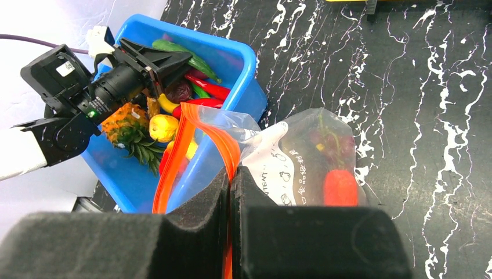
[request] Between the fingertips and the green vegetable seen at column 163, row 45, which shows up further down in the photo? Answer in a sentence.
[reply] The fingertips are further down in the photo.
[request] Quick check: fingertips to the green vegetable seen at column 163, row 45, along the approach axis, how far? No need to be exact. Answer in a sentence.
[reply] Along the tool axis, the green vegetable seen at column 163, row 45 sits beyond the tool tip by 15 inches.
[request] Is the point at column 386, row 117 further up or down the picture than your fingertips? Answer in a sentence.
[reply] In the picture, the point at column 386, row 117 appears further up.
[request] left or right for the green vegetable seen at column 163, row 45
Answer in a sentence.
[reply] The lateral correction needed for the green vegetable seen at column 163, row 45 is to the left.
